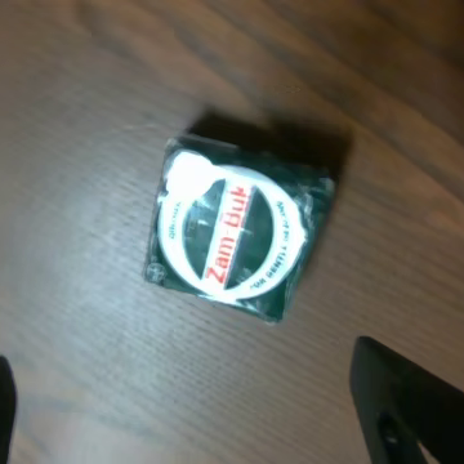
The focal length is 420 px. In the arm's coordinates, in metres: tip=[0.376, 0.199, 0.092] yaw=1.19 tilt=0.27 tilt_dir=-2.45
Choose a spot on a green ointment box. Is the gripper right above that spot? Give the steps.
Green ointment box: at (244, 204)
Where the gripper would land: (216, 264)
Error right in the picture: about 0.009 m
Error up in the picture: about 0.025 m
Picture right, in the arm's axes = (cos(yaw), sin(yaw)) = (cos(1.19), sin(1.19)) = (0.372, 0.928)
Picture up, in the arm's axes = (-sin(yaw), cos(yaw)) = (-0.928, 0.372)
Move = error right * picture right + error up * picture up = 0.009 * (0.372, 0.928) + 0.025 * (-0.928, 0.372) = (-0.020, 0.018) m
Goal = tip + move = (0.376, 0.199) + (-0.020, 0.018) = (0.356, 0.217) m
Distance to move = sqrt((-0.020)^2 + 0.018^2) = 0.027 m
Lined up (within 0.02 m)? 0.027 >= 0.02, so no
